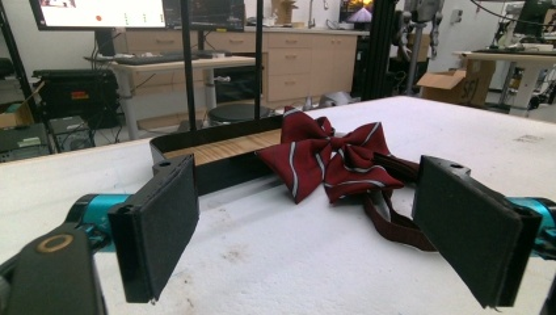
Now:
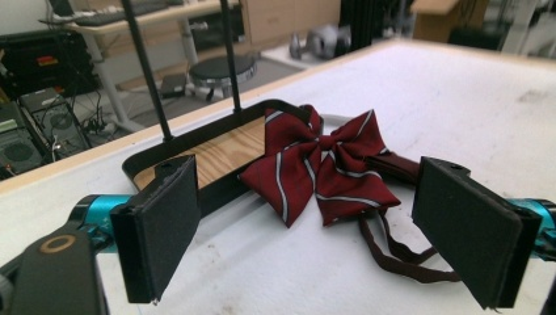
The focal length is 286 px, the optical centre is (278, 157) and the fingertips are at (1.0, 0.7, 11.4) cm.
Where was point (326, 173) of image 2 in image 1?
[334, 168]
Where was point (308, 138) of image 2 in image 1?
[321, 136]
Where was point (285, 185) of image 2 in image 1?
[297, 168]
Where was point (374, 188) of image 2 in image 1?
[380, 175]
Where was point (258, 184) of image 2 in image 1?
[273, 161]
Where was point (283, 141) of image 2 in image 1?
[298, 134]
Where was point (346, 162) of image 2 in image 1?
[355, 159]
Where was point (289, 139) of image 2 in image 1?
[303, 135]
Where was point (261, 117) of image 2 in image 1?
[276, 128]
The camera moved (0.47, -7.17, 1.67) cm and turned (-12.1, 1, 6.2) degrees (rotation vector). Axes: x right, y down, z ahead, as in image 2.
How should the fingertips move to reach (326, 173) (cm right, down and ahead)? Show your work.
Same point in image 1: (334, 168)
Lens distortion: small
Corrected for the turn = (334, 168) rotated by (12.1, -1, -6.2) degrees = (327, 101)
Parallax in y = 101 - 173 = -72 px
Pixels from centre = 101 - 157 = -56 px
Depth = (focal length · move down - pixels from centre · move ahead) / parallax = (286 · (-7.17) - (-56) · 1.67) / (-72) = (-2050.62 - (-93.52)) / (-72) = -1957.1 / (-72) = 27.2 cm
Right of the camera = (x - centre x) · depth / focal length = (326 - 278) · 27.2 / 286 = 4.6 cm
Down from the camera = (y - centre y) · depth / focal length = (173 - 157) · 27.2 / 286 = 1.5 cm
From the fingertips = (right, down, depth) - fingertips = (4.6, 1.5, 27.2) - (1.0, 0.7, 11.4) = (3.6, 0.8, 15.8) cm
Between the fingers? no
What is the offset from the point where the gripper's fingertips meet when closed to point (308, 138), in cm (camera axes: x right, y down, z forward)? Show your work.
Same point in image 1: (321, 136)
Lens distortion: small
Corrected for the turn = (321, 136) rotated by (12.1, -1, -6.2) degrees = (312, 69)
Parallax in y = 69 - 138 = -69 px
Pixels from centre = 69 - 157 = -88 px
Depth = (focal length · move down - pixels from centre · move ahead) / parallax = (286 · (-7.17) - (-88) · 1.67) / (-69) = (-2050.62 - (-146.96)) / (-69) = -1903.66 / (-69) = 27.6 cm
Right of the camera = (x - centre x) · depth / focal length = (308 - 278) · 27.6 / 286 = 2.9 cm
Down from the camera = (y - centre y) · depth / focal length = (138 - 157) · 27.6 / 286 = -1.8 cm
From the fingertips = (right, down, depth) - fingertips = (2.9, -1.8, 27.6) - (1.0, 0.7, 11.4) = (1.9, -2.5, 16.2) cm
Between the fingers? no
